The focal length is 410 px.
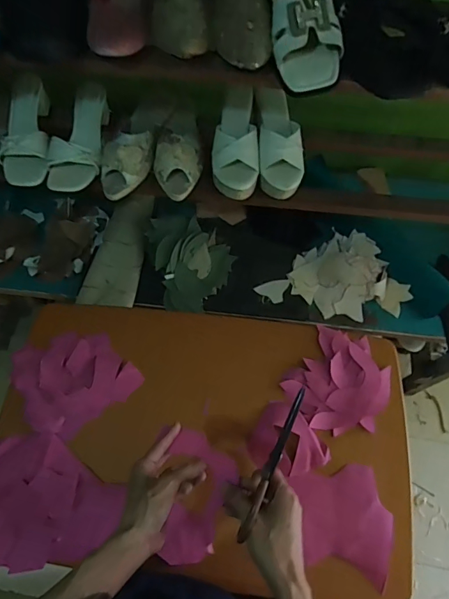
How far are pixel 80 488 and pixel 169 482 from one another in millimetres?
267

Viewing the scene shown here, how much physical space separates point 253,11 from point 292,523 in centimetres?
62.5

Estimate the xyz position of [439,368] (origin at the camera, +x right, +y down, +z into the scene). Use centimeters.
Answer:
(64.7, 21.4, 126.1)

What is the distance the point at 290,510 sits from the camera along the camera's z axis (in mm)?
448

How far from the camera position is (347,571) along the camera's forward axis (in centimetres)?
62.0

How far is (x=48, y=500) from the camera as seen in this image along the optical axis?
0.629 meters

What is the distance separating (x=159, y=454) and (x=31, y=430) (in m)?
0.313

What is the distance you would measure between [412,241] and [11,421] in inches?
35.26

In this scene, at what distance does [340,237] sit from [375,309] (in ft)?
0.600

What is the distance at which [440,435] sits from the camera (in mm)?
1395

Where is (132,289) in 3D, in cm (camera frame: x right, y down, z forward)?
(-20.7, -1.9, 91.0)

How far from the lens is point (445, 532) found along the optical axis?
125.8cm

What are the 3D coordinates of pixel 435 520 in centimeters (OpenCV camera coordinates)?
(67.1, 70.7, 127.9)

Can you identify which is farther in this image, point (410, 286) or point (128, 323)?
point (410, 286)

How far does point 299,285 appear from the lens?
37.91 inches

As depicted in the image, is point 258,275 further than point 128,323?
Yes

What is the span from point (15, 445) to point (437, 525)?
129.0 centimetres

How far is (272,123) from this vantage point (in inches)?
30.54

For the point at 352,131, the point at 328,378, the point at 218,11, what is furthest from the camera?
the point at 352,131

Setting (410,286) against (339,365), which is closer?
(339,365)

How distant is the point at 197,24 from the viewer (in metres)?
0.551

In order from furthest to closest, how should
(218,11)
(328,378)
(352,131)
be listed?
1. (352,131)
2. (328,378)
3. (218,11)

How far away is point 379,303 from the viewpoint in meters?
0.960
